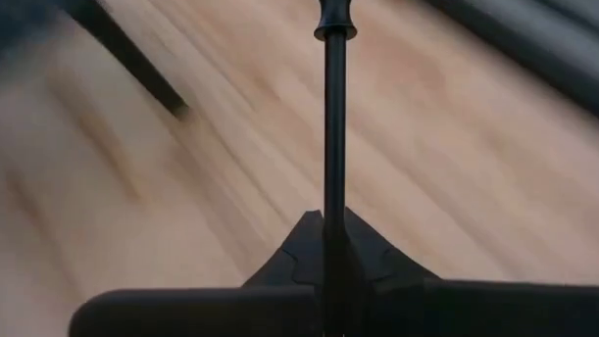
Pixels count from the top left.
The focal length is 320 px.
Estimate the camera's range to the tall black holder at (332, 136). About 9.3 cm from the camera.
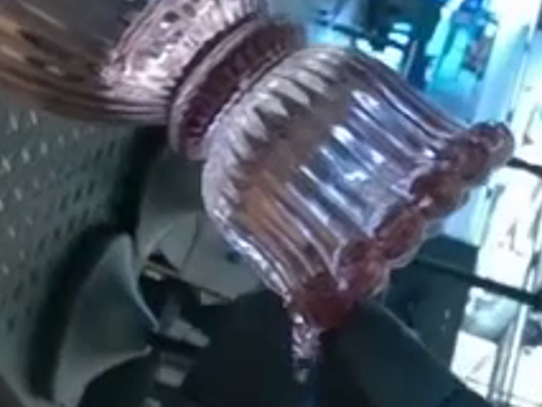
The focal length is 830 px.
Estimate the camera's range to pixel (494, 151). About 9.4 cm from the camera.
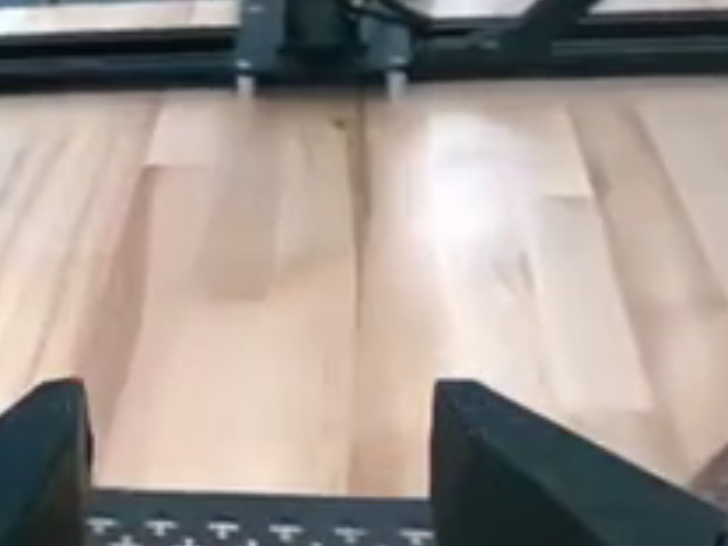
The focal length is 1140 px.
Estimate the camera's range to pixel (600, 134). About 76.8 cm from the camera.
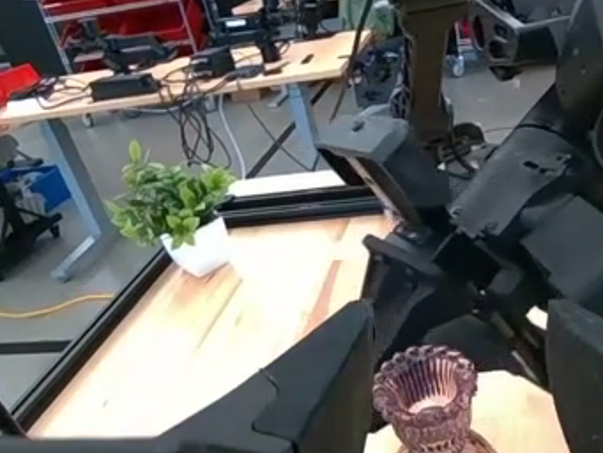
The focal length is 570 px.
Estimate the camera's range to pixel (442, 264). About 24.0 cm from the camera.
